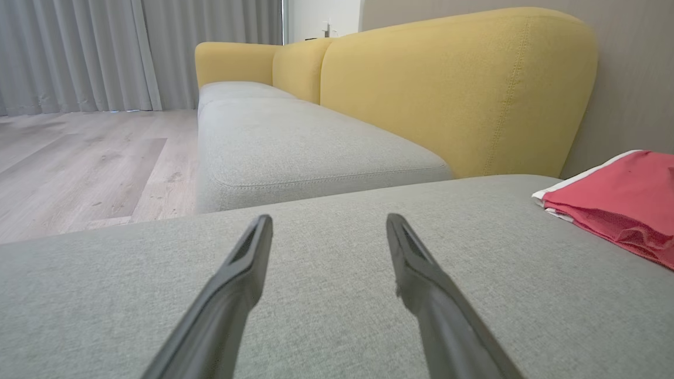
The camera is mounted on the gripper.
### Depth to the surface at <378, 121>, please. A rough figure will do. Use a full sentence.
In this image, the depth of the surface at <378, 121> is roughly 105 cm.

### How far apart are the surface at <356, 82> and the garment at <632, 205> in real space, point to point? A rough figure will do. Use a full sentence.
A straight line from the surface at <356, 82> to the garment at <632, 205> would be 102 cm long.

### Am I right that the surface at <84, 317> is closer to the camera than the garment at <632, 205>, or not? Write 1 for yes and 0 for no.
1

